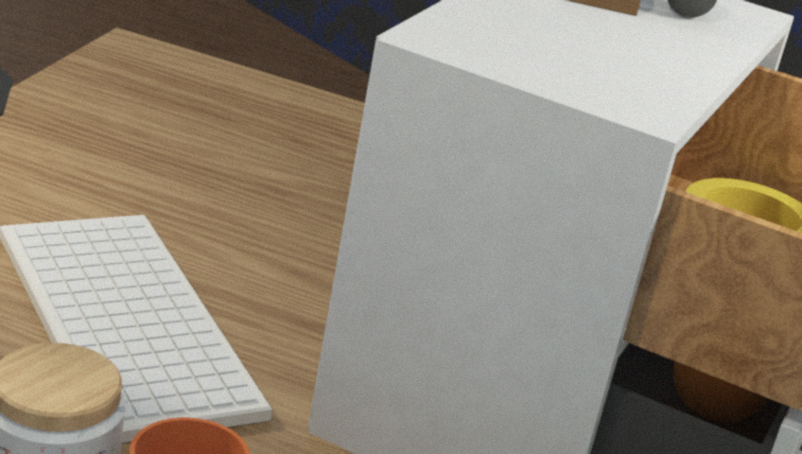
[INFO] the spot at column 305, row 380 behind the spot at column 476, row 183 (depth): 0.201 m
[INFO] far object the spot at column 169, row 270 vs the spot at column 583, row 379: The spot at column 169, row 270
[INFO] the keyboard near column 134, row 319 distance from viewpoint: 1.194 m
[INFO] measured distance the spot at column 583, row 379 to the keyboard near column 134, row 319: 0.386 m
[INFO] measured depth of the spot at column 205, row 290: 1.278 m
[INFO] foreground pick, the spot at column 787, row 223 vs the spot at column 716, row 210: The spot at column 716, row 210
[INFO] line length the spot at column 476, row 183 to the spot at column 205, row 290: 0.374 m
